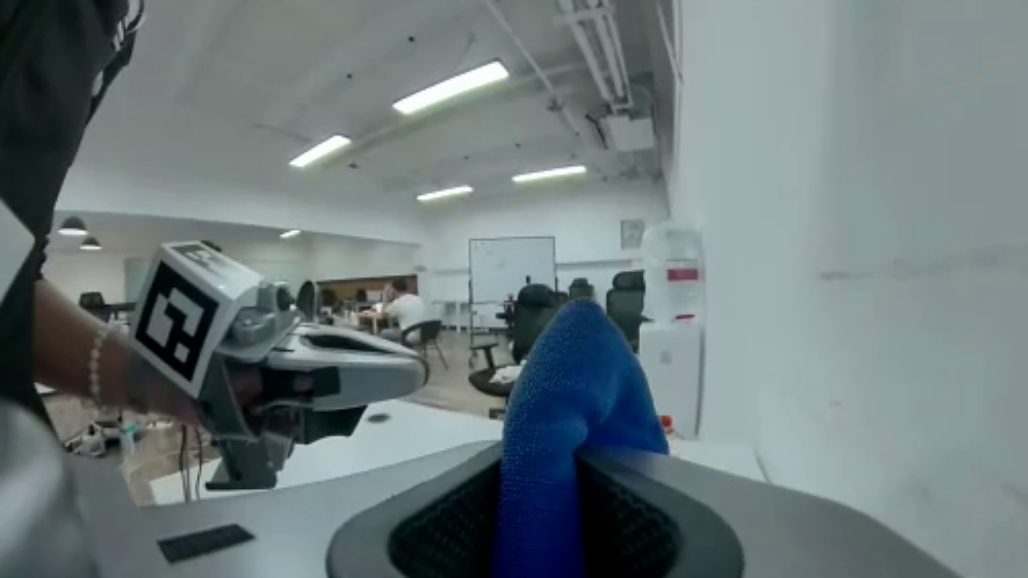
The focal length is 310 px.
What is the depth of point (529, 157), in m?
4.949
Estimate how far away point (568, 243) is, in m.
5.081
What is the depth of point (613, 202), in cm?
496.4
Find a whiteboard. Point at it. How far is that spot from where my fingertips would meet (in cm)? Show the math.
Where the fingertips would meet: pixel (531, 428), depth ≈ 10.7 cm
Whiteboard: pixel (502, 264), depth ≈ 430.4 cm
Forward = object depth − fingertip depth = 430.4 − 10.7 = 419.7 cm
Right of the fingertips ≈ -65.8 cm
Down from the fingertips ≈ -30.2 cm
Straight-line distance = √(forward² + right² + down²) = √(419.7² + (-65.8)² + (-30.2)²) = 425.9 cm
